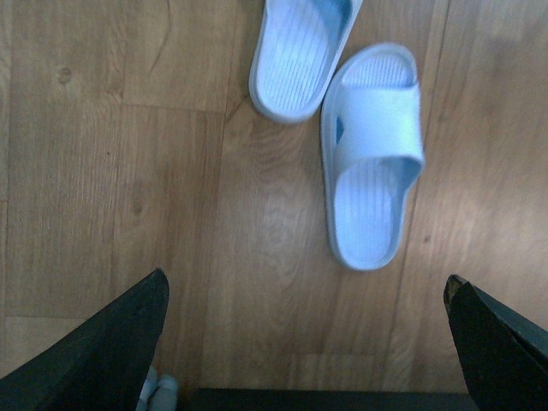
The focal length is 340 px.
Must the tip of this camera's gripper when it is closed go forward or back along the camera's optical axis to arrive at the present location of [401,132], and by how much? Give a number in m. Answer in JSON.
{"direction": "forward", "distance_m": 0.242}

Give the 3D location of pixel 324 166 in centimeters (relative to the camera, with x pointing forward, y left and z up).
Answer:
(38.5, -5.7, 4.9)

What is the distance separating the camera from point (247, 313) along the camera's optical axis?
0.407 m

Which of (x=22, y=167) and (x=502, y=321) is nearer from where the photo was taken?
(x=502, y=321)

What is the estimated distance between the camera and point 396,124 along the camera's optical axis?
1.131ft

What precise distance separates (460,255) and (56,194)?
479mm

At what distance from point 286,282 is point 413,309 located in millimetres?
167

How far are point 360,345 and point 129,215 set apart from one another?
319mm

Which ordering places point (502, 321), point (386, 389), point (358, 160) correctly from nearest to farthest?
point (502, 321)
point (358, 160)
point (386, 389)

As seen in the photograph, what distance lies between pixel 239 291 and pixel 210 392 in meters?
0.130

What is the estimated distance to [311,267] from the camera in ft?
1.337

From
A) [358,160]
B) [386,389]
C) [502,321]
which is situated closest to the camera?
[502,321]

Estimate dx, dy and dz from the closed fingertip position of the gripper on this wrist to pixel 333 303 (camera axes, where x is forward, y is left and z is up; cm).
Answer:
(31.6, -6.4, -9.2)

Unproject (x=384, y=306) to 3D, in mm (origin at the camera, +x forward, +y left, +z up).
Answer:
(425, -138, -121)

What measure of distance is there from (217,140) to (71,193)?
0.552 feet

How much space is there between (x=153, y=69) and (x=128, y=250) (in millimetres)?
199

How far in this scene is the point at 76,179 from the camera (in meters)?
0.366

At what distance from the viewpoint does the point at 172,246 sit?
15.27 inches

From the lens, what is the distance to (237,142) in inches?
14.99

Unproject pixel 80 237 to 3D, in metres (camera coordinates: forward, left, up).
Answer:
(0.376, 0.215, -0.030)

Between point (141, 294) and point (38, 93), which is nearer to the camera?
point (141, 294)

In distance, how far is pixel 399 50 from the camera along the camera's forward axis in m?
0.371

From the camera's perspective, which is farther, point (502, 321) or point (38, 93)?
point (38, 93)

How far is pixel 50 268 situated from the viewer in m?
0.379

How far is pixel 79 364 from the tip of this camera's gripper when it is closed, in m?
0.060

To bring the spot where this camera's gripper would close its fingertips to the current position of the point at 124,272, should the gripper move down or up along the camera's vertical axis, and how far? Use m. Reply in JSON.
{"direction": "down", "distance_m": 0.050}

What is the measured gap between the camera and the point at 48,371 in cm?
6.2
